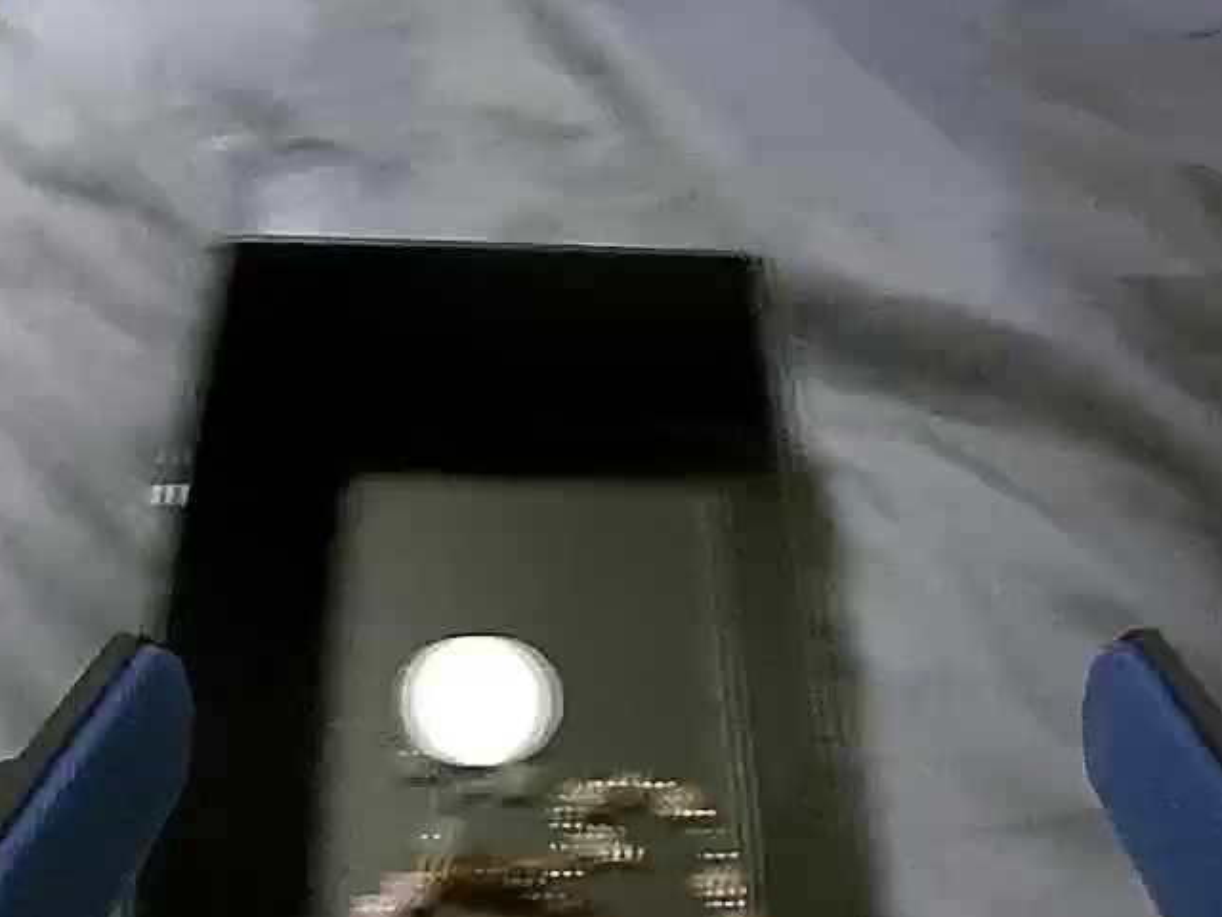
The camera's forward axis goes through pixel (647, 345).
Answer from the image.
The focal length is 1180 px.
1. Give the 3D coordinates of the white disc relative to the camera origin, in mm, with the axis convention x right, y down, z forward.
(-36, 78, 246)
